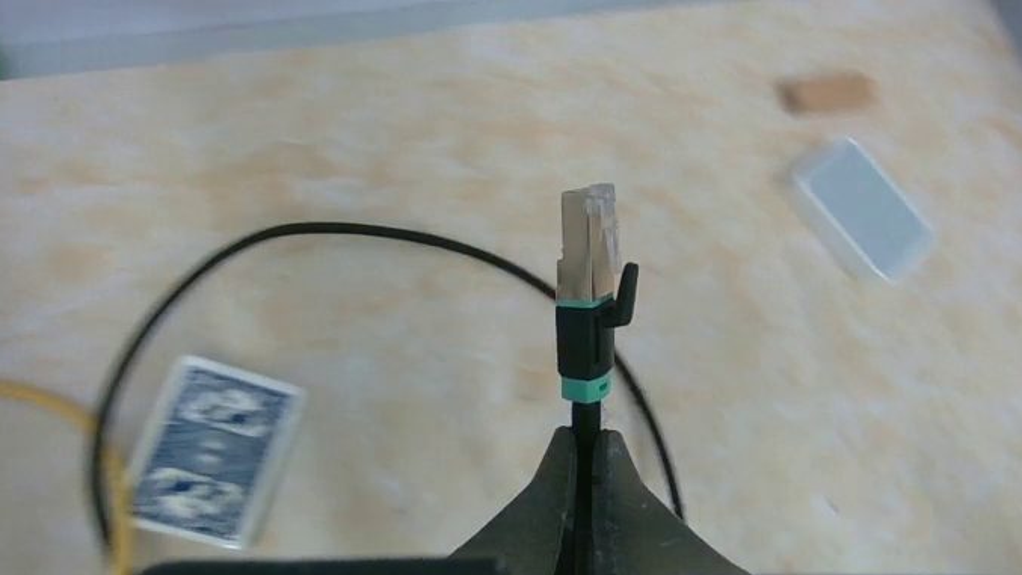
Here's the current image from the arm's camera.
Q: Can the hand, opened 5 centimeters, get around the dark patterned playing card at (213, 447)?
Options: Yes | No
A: No
